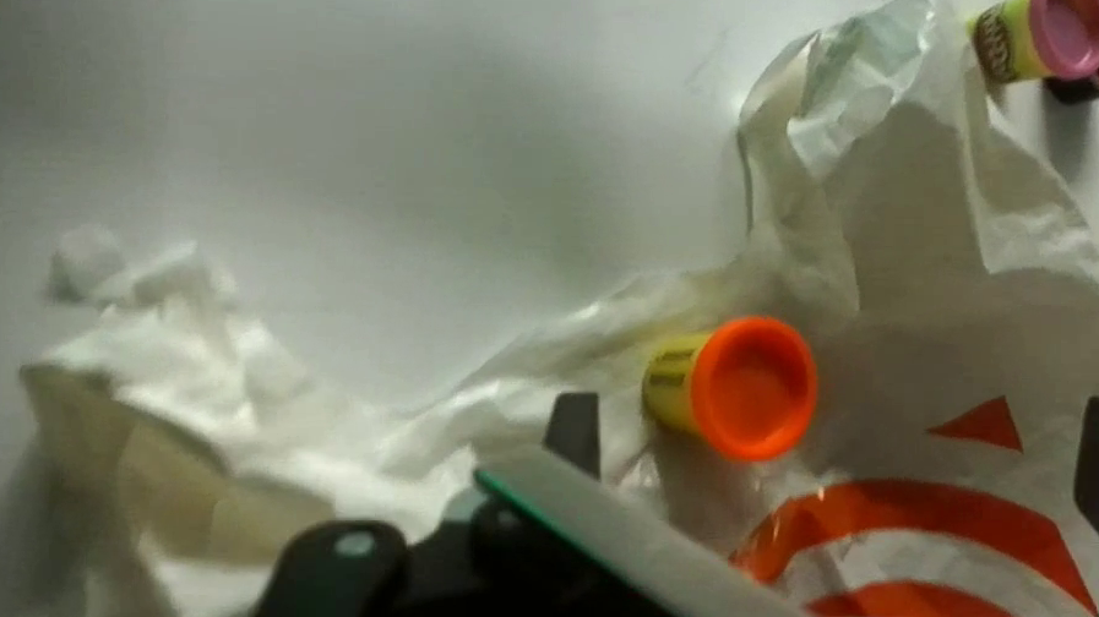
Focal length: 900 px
Q1. Hey, how wide's the container? Measure in centimeters. Just the number.
A1. 6.2

Q2. Checking: how far is the bag at column 962, row 309 from the container at column 732, row 388? Measure in centimeters. Just the number.
A2. 11.4

Q3. Which of these two is further from the camera: the container, the bag?
A3. bag

